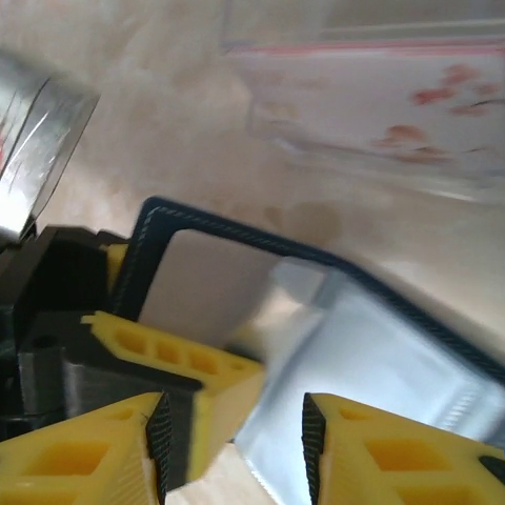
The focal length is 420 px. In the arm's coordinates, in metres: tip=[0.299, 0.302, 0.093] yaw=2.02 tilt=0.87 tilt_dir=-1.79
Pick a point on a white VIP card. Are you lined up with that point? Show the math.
White VIP card: at (422, 102)
Going straight down, the gripper lands at: (375, 361)
Offset right in the picture ≈ 0.027 m
Offset up in the picture ≈ 0.077 m
Picture right, in the arm's axes = (cos(yaw), sin(yaw)) = (cos(2.02), sin(2.02)) = (-0.434, 0.901)
Picture up, in the arm's axes = (-sin(yaw), cos(yaw)) = (-0.901, -0.434)
Move = offset right × picture right + offset up × picture up = 0.027 × (-0.434, 0.901) + 0.077 × (-0.901, -0.434) = (-0.081, -0.009) m
Goal = tip + move = (0.299, 0.302) + (-0.081, -0.009) = (0.218, 0.293) m
Distance to move = √((-0.081)² + (-0.009)²) = 0.081 m
Lined up (within 0.02 m)? 0.081 ≥ 0.02, so no
